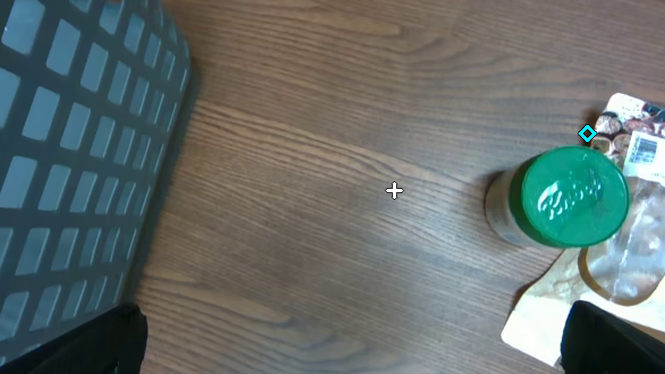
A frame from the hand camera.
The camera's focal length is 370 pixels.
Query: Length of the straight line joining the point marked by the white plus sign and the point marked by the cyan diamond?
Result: 17.4 cm
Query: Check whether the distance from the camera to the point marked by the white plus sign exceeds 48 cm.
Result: no
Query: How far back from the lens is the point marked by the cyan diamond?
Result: 31.1 cm
